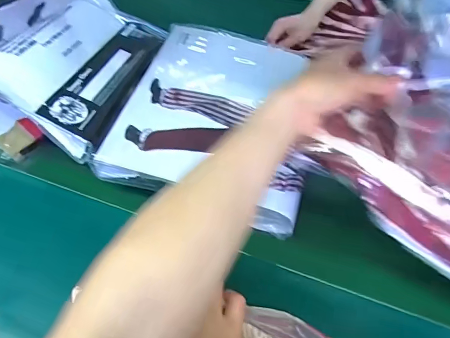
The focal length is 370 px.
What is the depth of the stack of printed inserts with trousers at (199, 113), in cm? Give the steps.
Edge pixels: (94, 153), (296, 219)
Real size ≈ 32.2 cm
Apparent size = √((296 - 94)² + (219 - 153)²) = 213 px
Depth = focal length × real size / apparent size = 370 × 32.2 / 213 = 55.9 cm
